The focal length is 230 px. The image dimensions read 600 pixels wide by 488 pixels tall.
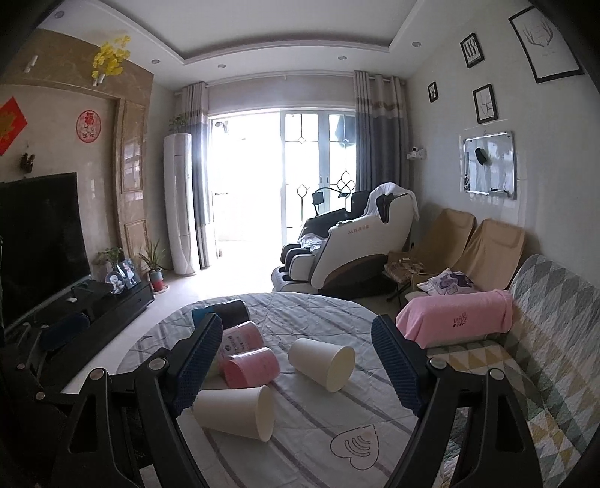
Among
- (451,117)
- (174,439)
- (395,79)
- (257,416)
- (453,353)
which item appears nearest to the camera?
(174,439)

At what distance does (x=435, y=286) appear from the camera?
1164mm

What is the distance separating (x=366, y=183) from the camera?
2.553 m

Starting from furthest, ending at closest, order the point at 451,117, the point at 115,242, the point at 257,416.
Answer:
1. the point at 115,242
2. the point at 451,117
3. the point at 257,416

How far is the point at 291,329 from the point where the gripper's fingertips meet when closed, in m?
0.357

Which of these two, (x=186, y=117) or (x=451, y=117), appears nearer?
(x=451, y=117)

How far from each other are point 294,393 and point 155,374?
290 mm

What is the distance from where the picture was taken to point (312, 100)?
94.19 inches

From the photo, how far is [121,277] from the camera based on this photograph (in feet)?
5.202

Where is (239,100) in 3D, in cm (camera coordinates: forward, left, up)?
(241.7, 72.8, 201.8)

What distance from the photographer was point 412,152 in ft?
7.182

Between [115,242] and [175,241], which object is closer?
[115,242]

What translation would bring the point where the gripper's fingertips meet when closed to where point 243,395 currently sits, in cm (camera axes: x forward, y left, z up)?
(9.3, 6.1, -11.9)

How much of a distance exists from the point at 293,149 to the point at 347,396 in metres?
2.979

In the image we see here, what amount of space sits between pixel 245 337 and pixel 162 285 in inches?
92.38

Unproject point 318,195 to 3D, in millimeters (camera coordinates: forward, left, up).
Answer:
(2329, -225, 644)

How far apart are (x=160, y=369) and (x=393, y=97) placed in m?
3.216

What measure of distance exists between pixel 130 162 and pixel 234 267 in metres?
1.816

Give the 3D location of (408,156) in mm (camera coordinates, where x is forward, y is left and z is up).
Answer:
(2313, -1317, 1189)

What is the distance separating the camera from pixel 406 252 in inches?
78.68

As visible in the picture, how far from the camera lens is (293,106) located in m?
2.451

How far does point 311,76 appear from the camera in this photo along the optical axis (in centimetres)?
228.0

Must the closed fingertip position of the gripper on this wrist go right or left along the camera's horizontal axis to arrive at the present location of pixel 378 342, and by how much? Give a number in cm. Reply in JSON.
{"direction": "right", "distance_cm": 4.0}

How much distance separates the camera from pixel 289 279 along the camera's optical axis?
202.1 centimetres

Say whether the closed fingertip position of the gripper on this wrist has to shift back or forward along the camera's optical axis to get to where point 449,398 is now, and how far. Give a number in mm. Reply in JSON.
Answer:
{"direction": "back", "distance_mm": 77}

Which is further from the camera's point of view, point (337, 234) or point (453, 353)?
point (337, 234)

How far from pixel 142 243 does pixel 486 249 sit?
10.009 ft
